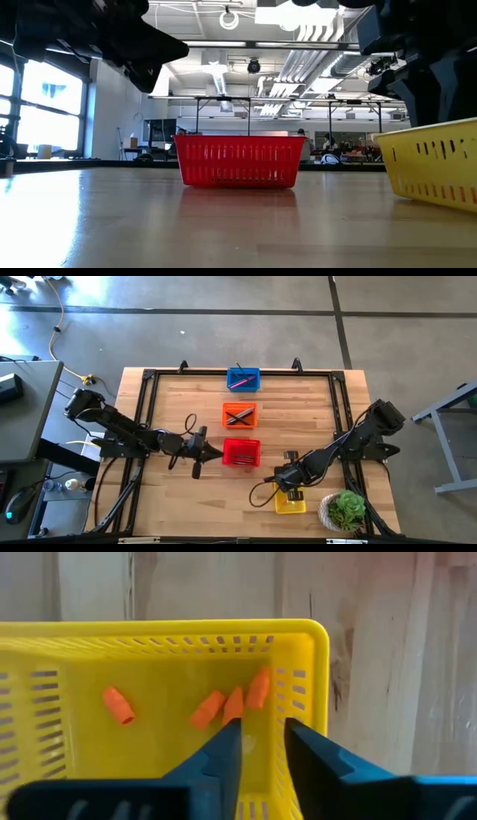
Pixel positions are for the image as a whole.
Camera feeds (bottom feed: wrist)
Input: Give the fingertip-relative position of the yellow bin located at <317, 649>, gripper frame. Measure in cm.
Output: 1.7 centimeters to the right, 3.7 centimeters up, 0.8 centimeters back
